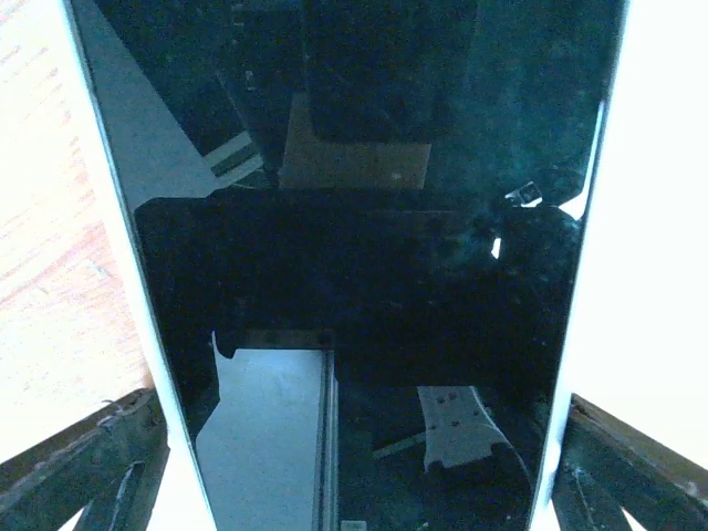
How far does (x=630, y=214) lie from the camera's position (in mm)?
74

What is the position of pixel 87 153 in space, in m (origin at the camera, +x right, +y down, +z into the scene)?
(-0.041, -0.017, 0.068)

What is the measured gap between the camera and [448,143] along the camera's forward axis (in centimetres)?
6.6

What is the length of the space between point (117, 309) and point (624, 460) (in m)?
0.092

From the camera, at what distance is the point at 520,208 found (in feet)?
0.224

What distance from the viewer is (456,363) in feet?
0.261

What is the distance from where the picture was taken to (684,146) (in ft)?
0.227

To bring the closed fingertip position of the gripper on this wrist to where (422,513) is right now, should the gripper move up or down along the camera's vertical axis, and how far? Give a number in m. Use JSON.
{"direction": "down", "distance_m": 0.021}

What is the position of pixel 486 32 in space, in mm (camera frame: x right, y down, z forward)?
(19, -32, 60)

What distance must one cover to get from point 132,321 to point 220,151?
4.2cm

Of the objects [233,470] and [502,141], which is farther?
[233,470]

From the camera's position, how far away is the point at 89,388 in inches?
3.72

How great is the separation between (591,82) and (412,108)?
1.02 inches

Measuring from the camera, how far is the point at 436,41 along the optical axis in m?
0.060

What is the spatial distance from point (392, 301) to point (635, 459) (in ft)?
0.142

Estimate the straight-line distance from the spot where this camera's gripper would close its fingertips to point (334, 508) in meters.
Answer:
0.021

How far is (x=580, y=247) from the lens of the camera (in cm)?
6.9

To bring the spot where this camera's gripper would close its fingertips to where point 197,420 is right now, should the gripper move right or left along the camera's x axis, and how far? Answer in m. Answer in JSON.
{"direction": "left", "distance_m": 0.032}

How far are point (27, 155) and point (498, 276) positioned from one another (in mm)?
82

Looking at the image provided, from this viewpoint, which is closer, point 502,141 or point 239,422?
point 502,141

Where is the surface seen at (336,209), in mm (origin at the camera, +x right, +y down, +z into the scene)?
(-2, -9, 70)

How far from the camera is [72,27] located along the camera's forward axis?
0.061 m

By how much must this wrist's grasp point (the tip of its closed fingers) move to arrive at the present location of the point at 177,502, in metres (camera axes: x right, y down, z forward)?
(-0.044, 0.027, 0.012)

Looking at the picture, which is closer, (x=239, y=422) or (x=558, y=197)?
(x=558, y=197)
